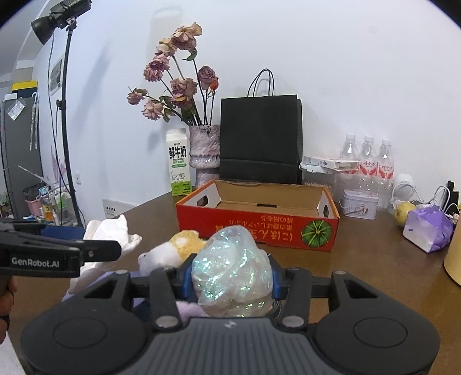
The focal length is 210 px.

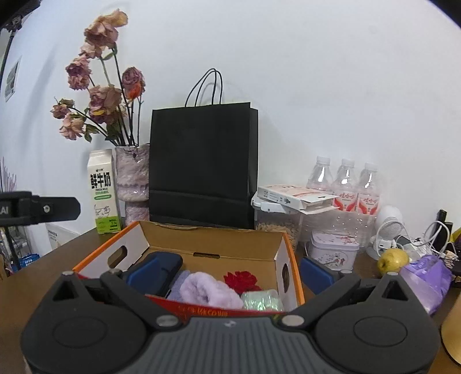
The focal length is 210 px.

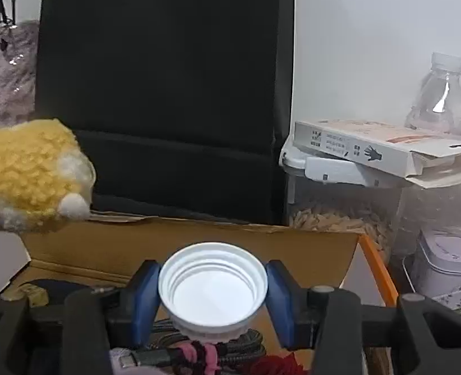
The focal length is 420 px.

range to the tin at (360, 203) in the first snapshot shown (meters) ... 0.505
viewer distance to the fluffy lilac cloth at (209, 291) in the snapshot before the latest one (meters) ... 0.248
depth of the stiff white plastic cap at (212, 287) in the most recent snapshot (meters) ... 0.135
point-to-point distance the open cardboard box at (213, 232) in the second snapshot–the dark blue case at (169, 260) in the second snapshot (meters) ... 0.114
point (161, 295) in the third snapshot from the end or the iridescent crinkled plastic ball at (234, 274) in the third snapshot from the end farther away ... iridescent crinkled plastic ball at (234, 274) in the third snapshot from the end
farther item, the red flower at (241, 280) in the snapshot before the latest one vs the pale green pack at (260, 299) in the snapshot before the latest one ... red flower
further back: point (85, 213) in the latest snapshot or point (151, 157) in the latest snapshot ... point (151, 157) in the latest snapshot
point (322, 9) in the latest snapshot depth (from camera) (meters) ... 0.399
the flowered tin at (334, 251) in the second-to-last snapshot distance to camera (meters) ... 0.391
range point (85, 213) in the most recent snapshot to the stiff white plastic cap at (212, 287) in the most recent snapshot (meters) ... 0.078
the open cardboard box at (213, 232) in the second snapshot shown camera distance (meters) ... 0.438
